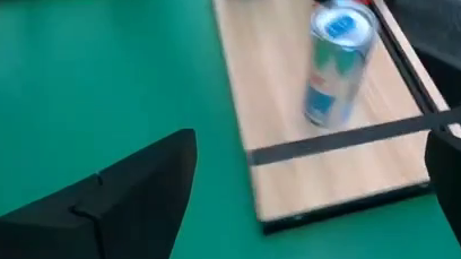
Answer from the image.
1. Find the distance between the silver-and-blue can at [335, 65] and the camera.
That's 30.4 cm.
2. So is the silver-and-blue can at [335, 65] left of the fingers, or right of them?
Right, judging by the image.
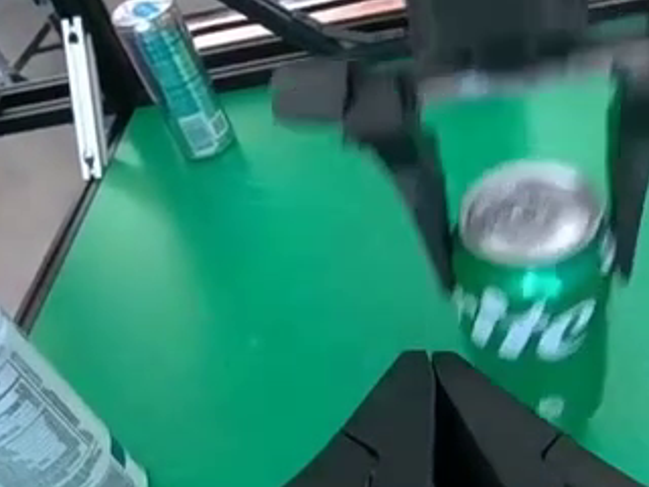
3. Find the distance between the green soda can at [536, 295] and the camera.
That's 24.2 cm.
4. So is the green soda can at [536, 295] left of the fingers, or right of them?
Right, judging by the image.
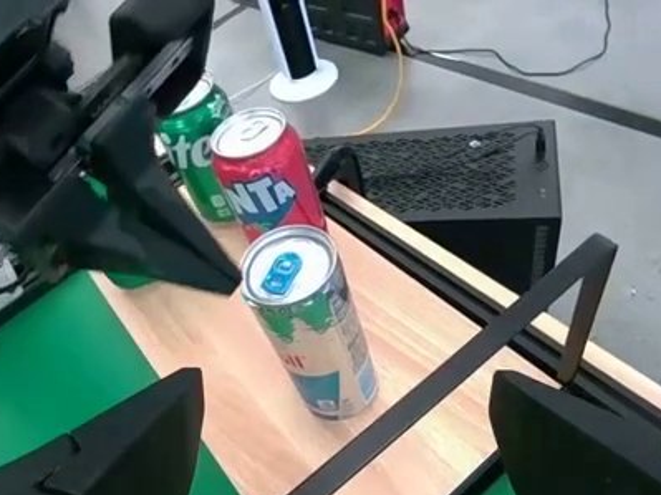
5. Find the distance between the silver can at [310, 323] and the camera.
That's 27.1 cm.
6. So is the red can at [265, 166] left of the fingers, or right of them?
Left, judging by the image.
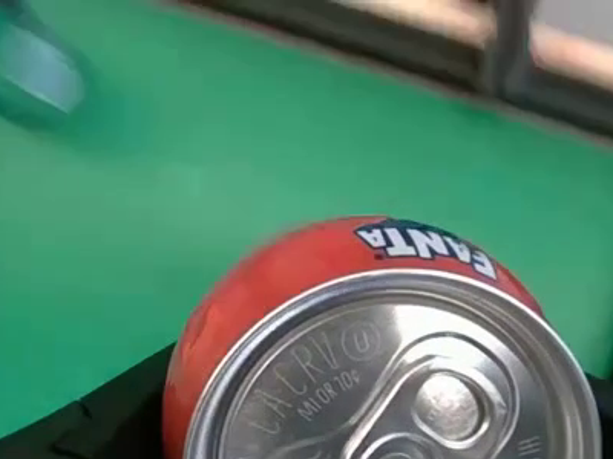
7. Find the distance between the red Fanta can and the camera.
That's 5.9 cm.
